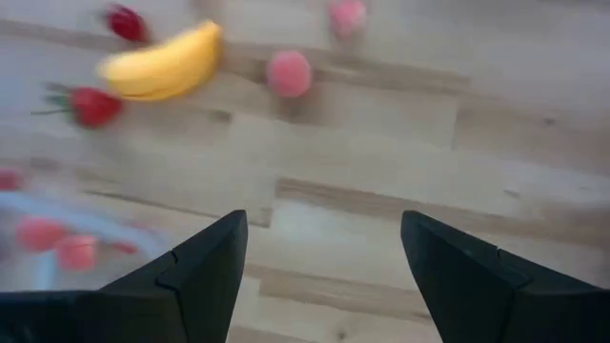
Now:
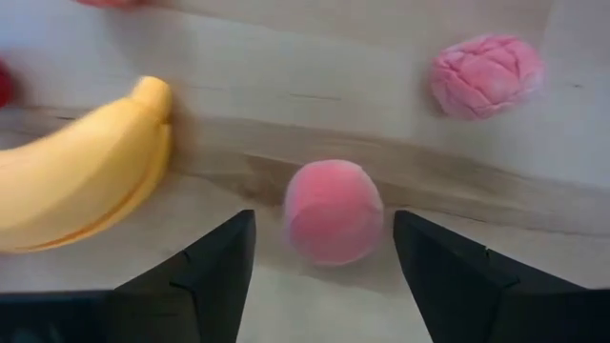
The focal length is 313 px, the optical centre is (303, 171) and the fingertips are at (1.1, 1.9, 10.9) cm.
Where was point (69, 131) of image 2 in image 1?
[176, 42]
